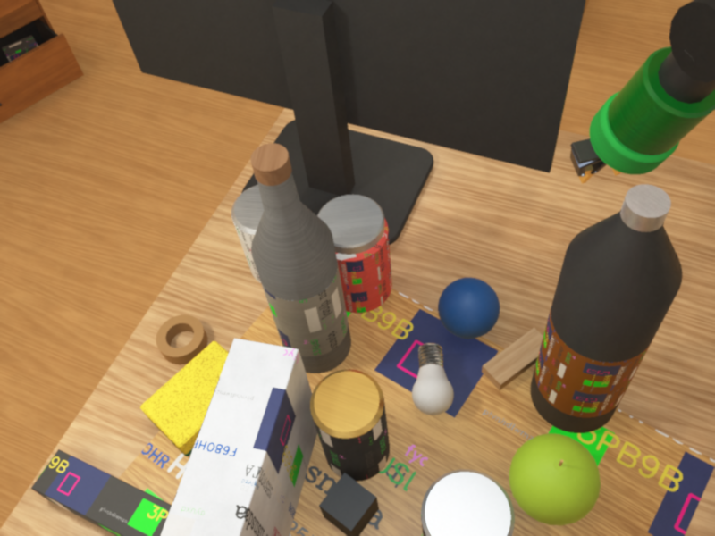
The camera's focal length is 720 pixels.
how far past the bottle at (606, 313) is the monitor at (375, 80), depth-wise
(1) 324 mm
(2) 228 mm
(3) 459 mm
2
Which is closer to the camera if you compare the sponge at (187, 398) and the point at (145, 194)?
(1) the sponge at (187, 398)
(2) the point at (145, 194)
1
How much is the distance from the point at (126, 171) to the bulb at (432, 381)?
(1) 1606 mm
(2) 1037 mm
1
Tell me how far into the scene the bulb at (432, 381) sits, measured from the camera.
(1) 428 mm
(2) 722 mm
2
